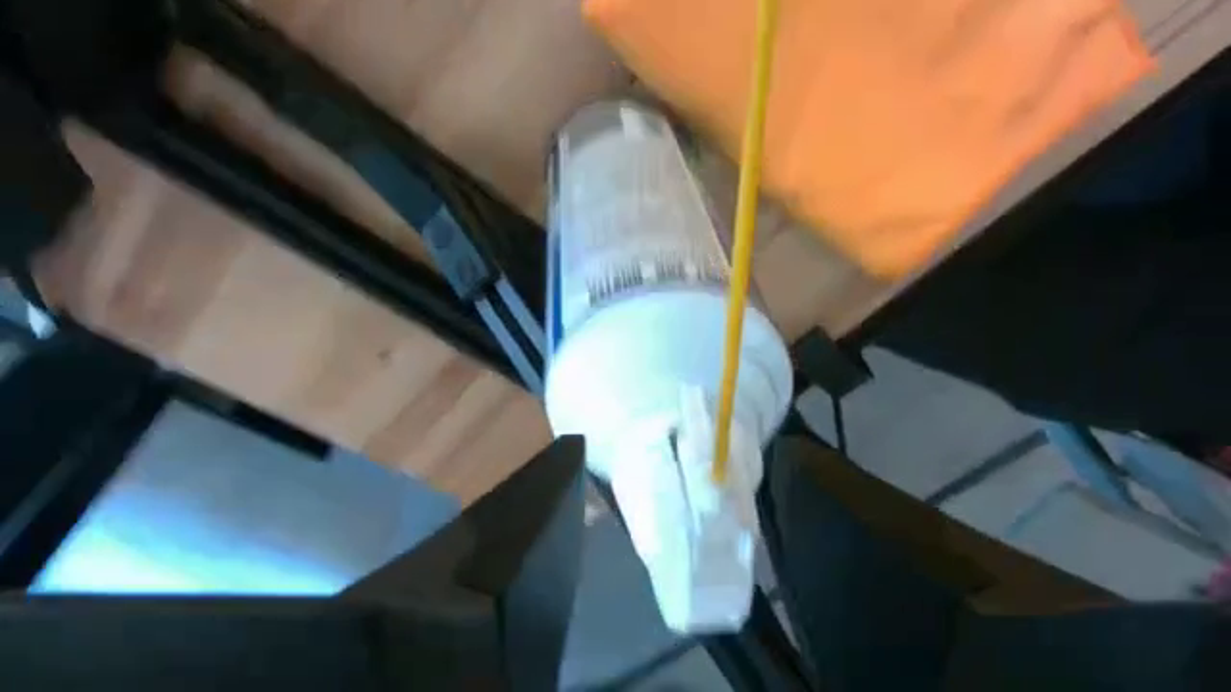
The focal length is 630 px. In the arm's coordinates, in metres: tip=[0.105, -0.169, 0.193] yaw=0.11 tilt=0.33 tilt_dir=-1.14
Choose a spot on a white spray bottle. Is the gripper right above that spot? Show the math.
White spray bottle: at (654, 366)
Where the gripper would land: (613, 189)
Gap right in the image ≈ 0.004 m
Gap up in the image ≈ -0.013 m
Image right, in the arm's axes = (cos(yaw), sin(yaw)) = (cos(0.11), sin(0.11)) = (0.994, 0.110)
Image up, in the arm's axes = (-sin(yaw), cos(yaw)) = (-0.110, 0.994)
Move = gap right × image right + gap up × image up = 0.004 × (0.994, 0.110) + (-0.013) × (-0.110, 0.994) = (0.005, -0.012) m
Goal = tip + move = (0.105, -0.169) + (0.005, -0.012) = (0.110, -0.181) m
Distance to move = √(0.005² + (-0.012)²) = 0.013 m
Lined up (within 0.02 m)? 0.013 < 0.02, so yes
